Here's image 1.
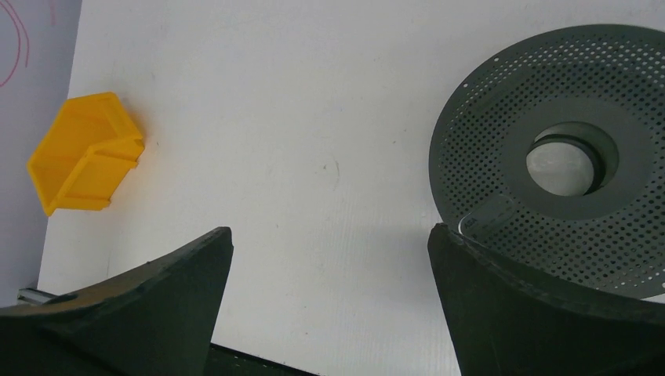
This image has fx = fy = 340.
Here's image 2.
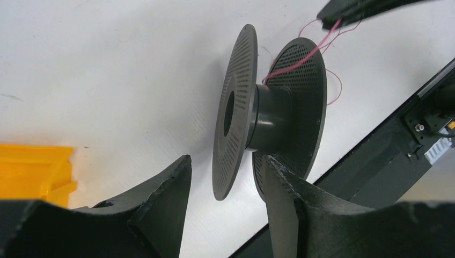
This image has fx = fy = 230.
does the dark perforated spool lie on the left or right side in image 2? right
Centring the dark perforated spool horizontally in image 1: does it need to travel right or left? left
